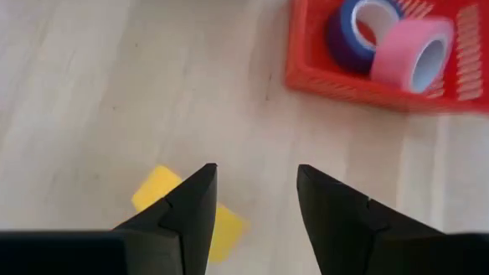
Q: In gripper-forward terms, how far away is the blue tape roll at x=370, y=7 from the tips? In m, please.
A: 0.135
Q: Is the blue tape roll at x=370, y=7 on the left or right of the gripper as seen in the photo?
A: right
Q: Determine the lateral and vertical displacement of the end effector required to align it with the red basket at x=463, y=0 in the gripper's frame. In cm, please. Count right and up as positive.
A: 16.9, 7.7
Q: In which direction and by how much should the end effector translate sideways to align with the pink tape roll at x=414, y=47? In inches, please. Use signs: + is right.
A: 4.3
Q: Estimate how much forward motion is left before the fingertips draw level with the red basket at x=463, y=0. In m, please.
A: 0.138
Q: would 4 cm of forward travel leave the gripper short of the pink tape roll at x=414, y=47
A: Yes
